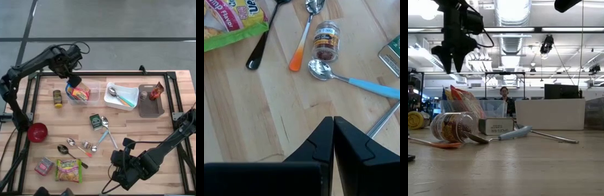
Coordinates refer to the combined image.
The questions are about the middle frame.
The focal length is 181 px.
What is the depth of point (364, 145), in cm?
7.1
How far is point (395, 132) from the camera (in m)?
0.271
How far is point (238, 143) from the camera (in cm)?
23.2
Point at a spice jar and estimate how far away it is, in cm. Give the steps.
Position in the image: (325, 40)
Edge pixels: (325, 60), (328, 21)
Span in the image = √((328 − 325)² + (60 − 21)²) = 39 px
Physical span ≈ 6.0 cm
Depth = focal length × physical span / span in the image = 181 × 6.0 / 39 = 27.8 cm
